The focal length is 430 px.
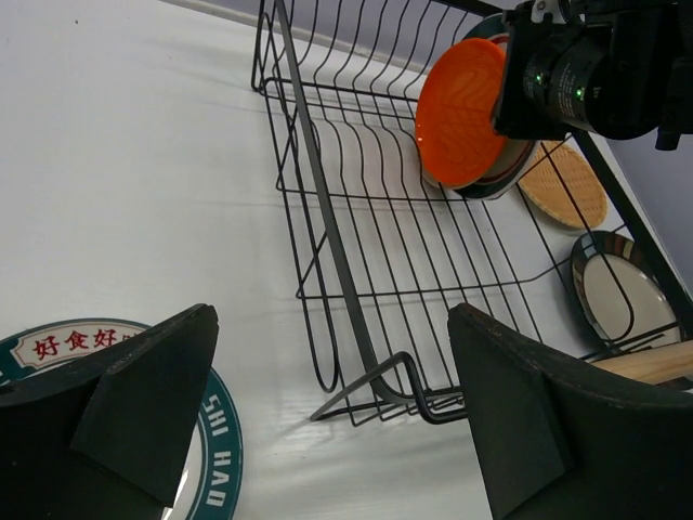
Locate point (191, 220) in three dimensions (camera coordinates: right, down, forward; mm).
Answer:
(-147, -42, 392)

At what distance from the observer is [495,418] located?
0.353 feet

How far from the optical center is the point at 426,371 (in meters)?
0.405

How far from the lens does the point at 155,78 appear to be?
45.9 cm

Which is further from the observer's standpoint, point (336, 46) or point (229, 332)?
point (336, 46)

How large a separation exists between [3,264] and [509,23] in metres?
0.419

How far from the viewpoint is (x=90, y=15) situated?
18.47 inches

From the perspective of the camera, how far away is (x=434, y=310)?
44.4 centimetres

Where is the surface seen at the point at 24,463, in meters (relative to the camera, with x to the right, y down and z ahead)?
(-0.049, 0.030, 0.063)

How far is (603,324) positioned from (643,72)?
1.251ft

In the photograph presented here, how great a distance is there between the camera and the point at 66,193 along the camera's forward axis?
0.360m

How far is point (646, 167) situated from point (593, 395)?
89.7cm

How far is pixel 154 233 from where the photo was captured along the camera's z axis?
0.372 meters

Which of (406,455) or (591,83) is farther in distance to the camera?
(406,455)

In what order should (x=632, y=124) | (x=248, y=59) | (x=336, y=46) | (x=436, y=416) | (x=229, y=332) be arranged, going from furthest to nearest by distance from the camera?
(x=336, y=46)
(x=248, y=59)
(x=229, y=332)
(x=632, y=124)
(x=436, y=416)

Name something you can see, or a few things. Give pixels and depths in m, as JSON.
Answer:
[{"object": "orange plate", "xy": [460, 108], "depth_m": 0.461}]

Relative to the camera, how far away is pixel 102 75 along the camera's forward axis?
0.434 m

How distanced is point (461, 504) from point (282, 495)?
0.512 ft
